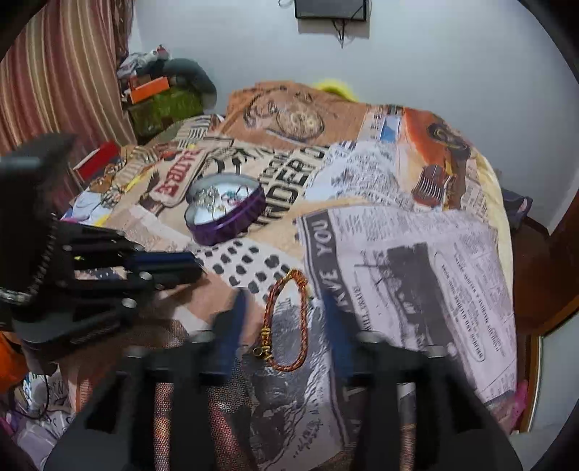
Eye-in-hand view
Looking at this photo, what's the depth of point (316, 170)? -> 322 mm.
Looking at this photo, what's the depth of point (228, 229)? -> 247 mm.
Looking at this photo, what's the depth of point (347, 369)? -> 64 mm.
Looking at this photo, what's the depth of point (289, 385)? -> 120 mm.
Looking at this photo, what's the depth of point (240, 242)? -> 205 mm.
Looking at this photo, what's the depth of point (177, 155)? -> 369 mm.
